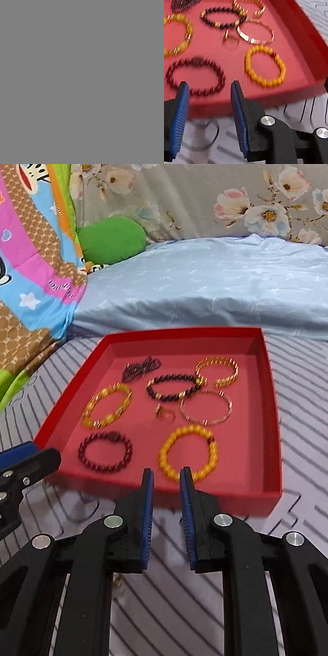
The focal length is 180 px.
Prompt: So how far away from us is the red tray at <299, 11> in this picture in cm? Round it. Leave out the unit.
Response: 28

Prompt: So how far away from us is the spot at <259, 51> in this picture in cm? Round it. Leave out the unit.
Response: 26

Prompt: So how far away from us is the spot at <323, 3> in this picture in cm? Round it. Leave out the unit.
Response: 43

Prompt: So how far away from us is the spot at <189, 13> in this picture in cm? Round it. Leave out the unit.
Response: 26

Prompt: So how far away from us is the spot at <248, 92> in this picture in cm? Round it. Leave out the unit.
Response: 22

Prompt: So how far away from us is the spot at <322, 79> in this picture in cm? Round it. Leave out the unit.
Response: 25

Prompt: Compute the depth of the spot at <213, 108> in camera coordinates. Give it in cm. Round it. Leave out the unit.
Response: 16

